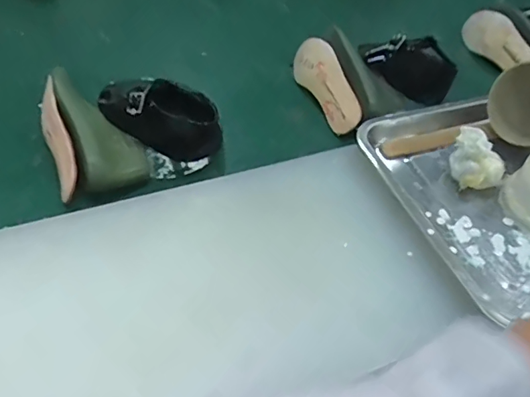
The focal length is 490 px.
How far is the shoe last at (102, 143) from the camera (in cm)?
56.2
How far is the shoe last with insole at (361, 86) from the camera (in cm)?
68.4
